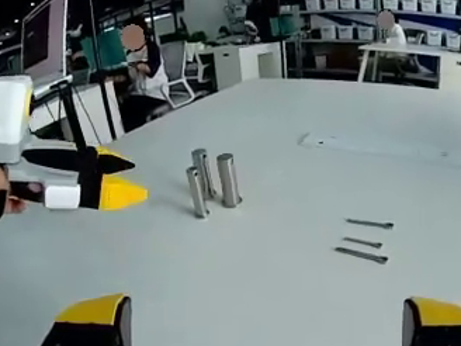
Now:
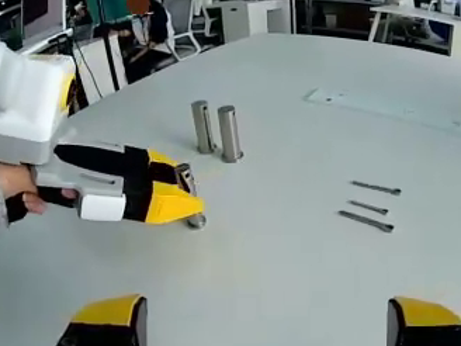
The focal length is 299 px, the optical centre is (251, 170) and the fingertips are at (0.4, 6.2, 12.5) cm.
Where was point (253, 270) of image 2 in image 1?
[255, 306]
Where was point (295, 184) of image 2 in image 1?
[292, 225]
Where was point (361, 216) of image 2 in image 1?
[357, 251]
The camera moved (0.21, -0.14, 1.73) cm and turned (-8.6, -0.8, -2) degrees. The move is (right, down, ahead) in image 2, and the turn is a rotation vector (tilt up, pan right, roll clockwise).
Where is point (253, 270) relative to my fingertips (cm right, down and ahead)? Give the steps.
Match in image 1: (255, 306)
Lens distortion: too large to triangulate
Depth: about 22.3 cm
Right of the camera: about 0.2 cm
Down from the camera: about 7.8 cm
From the fingertips = (right, down, depth) - fingertips = (0.2, 7.8, 22.3) - (0.4, 6.2, 12.5) = (-0.2, 1.6, 9.8) cm
Between the fingers? no
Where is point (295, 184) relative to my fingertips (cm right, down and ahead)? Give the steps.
Match in image 1: (292, 225)
Lens distortion: small
Without the rotation = (292, 225) rotated by (8.6, 0.8, 2) degrees = (294, 181)
Parallax in y = 181 - 184 = -3 px, too small to triangulate
Depth: about 30.6 cm
Right of the camera = (x - centre x) * depth / focal length = (295 - 251) * 30.6 / 299 = 4.5 cm
Down from the camera = (y - centre y) * depth / focal length = (184 - 170) * 30.6 / 299 = 1.4 cm
From the fingertips = (right, down, depth) - fingertips = (4.5, 1.4, 30.6) - (0.4, 6.2, 12.5) = (4.1, -4.8, 18.1) cm
Between the fingers? no
